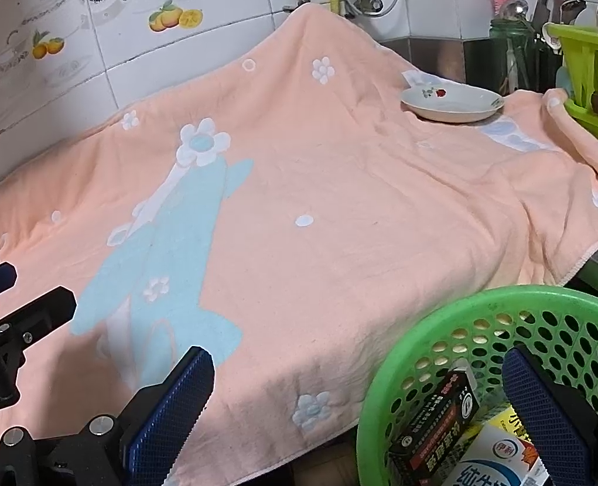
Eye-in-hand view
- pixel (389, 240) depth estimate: 13 inches
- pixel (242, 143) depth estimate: 24 inches
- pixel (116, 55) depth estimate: 21 inches
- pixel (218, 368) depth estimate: 10 inches
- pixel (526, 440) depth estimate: 8 inches
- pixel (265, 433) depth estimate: 10 inches
